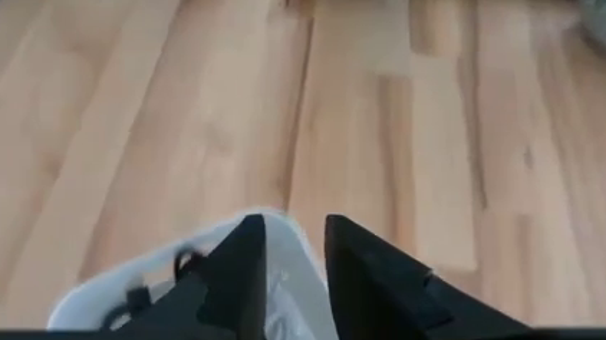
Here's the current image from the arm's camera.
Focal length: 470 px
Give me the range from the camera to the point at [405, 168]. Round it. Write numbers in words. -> Thirty-eight centimetres
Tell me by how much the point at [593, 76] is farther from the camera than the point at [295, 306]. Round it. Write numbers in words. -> Seventeen centimetres
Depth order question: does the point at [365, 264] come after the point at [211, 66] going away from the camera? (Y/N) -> N
